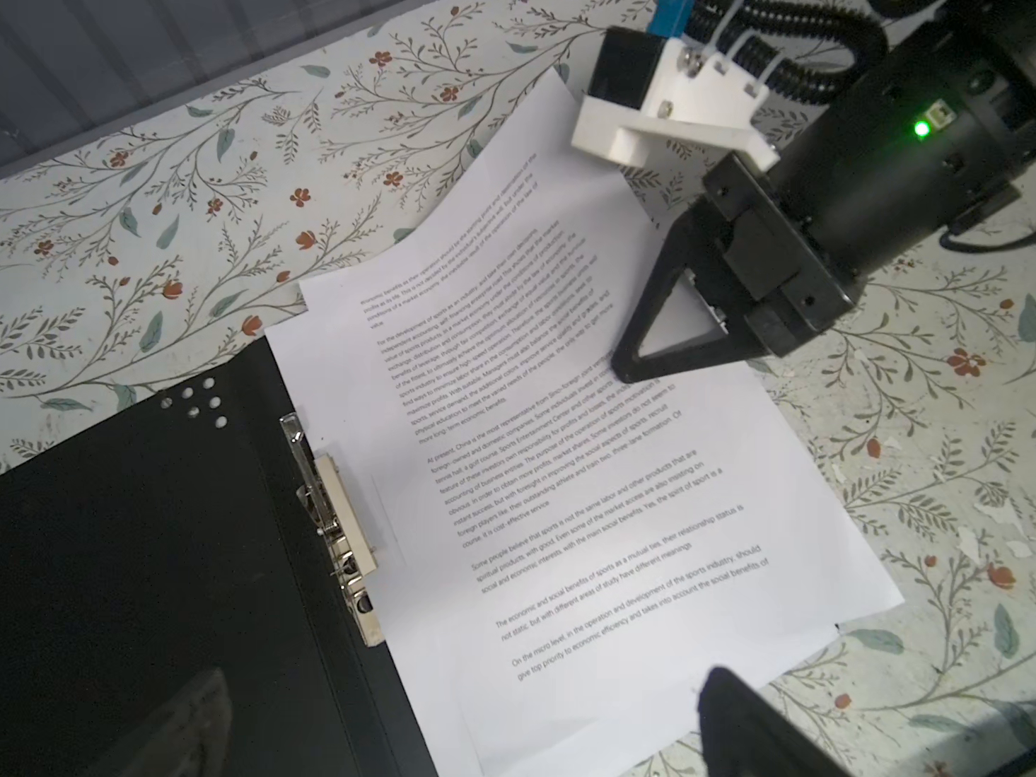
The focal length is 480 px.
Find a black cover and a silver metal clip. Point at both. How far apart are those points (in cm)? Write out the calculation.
Black cover: at (133, 563), depth ≈ 29.4 cm
Silver metal clip: at (322, 496), depth ≈ 27.9 cm
Difference in the image plane ≈ 12.8 cm
Depth difference = 29.4 − 27.9 = 1.5 cm
Distance = √(difference in the image plane² + depth difference²) = √(12.8² + 1.5²) = 12.9 cm
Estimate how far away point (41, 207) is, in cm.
40.0
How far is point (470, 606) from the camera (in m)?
0.27
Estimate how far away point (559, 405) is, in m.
0.29
